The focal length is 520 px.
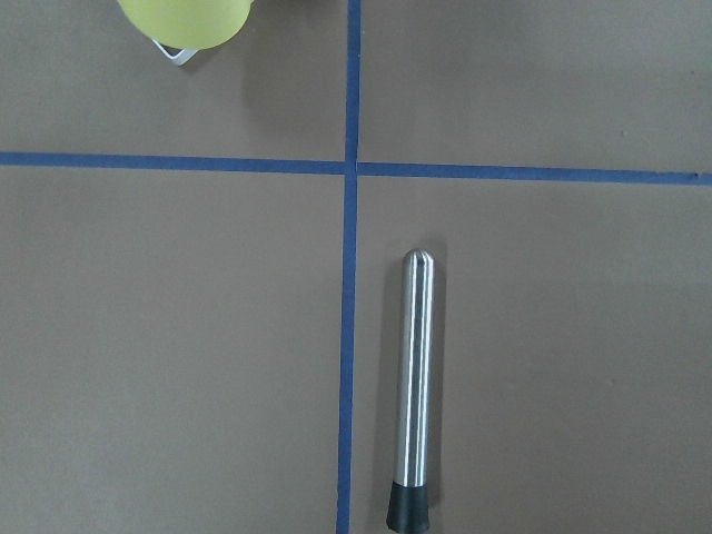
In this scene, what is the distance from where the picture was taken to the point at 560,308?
0.397m

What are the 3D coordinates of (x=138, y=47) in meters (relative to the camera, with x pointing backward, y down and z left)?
(-0.378, -0.163, 0.159)

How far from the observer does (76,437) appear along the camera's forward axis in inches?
15.27

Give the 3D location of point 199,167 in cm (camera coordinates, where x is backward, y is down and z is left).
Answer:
(-38.3, -7.6, 11.6)

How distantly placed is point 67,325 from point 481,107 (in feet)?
1.146

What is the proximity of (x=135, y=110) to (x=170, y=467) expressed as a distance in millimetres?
268

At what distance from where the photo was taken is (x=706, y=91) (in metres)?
0.393

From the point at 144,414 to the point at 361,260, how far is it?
0.200m

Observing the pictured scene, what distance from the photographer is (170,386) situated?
15.31 inches

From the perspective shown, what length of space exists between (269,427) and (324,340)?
0.078 m

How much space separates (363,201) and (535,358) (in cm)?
17.9

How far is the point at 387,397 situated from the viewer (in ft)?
1.294

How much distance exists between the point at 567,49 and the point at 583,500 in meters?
0.347

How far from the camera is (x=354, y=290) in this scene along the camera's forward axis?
391 millimetres

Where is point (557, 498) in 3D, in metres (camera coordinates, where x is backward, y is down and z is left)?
(-0.403, 0.179, -0.157)

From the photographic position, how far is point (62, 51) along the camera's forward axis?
37.6 cm

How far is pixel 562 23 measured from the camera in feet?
1.273

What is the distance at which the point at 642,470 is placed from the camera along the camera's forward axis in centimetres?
40.3
